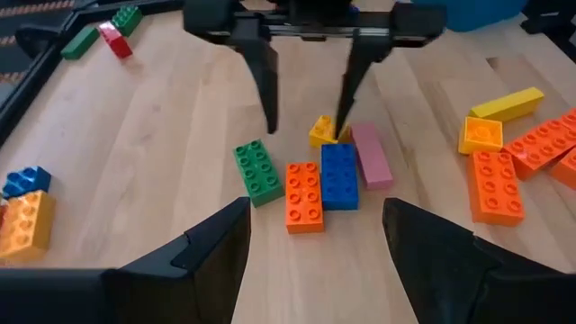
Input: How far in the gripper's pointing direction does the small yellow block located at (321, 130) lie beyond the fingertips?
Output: 199 mm from the fingertips.
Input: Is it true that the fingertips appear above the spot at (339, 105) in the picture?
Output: No.
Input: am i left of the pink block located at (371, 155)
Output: Yes
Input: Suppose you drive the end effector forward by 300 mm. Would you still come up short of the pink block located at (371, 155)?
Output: No
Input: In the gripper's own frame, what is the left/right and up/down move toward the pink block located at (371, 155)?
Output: Move 68 mm right and 33 mm down.
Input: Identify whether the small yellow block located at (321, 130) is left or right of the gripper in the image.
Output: Right.
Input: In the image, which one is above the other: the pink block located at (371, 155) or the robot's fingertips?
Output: In the image, the pink block located at (371, 155) is above the robot's fingertips.
